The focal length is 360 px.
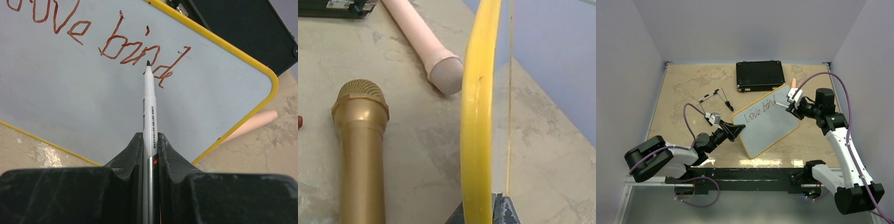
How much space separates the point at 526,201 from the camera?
432mm

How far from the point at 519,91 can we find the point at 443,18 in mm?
189

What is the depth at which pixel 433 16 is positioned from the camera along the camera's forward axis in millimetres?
659

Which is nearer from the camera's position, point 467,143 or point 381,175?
point 467,143

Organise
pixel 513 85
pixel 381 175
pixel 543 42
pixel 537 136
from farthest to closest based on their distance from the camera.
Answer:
pixel 543 42 > pixel 513 85 > pixel 537 136 > pixel 381 175

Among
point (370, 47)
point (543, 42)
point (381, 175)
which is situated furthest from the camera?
point (543, 42)

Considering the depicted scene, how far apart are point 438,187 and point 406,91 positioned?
141 mm

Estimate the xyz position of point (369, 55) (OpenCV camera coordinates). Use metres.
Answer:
(-0.092, -0.068, 0.469)

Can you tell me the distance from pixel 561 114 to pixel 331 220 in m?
0.521

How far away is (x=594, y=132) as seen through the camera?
2.300 feet

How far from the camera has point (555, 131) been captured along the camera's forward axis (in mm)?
617

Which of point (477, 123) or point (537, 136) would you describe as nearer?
point (477, 123)

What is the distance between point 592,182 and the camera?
56.3 cm

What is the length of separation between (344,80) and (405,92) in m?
0.075

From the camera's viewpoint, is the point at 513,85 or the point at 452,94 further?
the point at 513,85

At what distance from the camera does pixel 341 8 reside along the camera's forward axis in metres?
0.475

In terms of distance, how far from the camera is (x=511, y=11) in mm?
788

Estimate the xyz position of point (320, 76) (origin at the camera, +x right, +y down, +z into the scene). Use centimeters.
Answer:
(-12.6, -3.5, 39.6)

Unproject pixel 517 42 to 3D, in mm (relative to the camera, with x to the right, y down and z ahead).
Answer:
(155, -149, 786)

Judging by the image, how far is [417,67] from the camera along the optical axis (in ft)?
1.682

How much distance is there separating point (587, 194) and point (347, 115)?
38.0cm

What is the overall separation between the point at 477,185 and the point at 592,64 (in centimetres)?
68.2

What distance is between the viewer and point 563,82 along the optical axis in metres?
0.733
